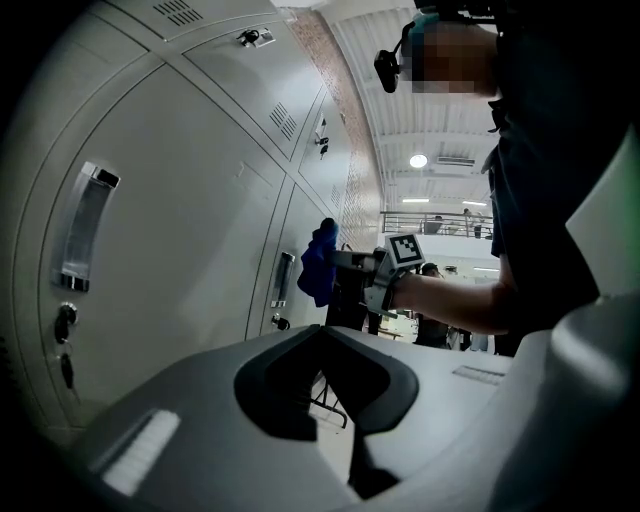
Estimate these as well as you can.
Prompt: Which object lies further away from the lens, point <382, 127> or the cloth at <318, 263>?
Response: point <382, 127>

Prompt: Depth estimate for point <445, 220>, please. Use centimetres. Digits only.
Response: 458.6

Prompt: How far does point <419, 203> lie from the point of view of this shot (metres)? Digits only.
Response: 5.256

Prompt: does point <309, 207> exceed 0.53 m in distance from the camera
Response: Nope

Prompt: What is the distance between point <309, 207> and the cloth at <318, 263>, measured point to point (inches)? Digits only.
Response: 5.9

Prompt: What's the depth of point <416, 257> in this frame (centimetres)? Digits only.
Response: 24.8

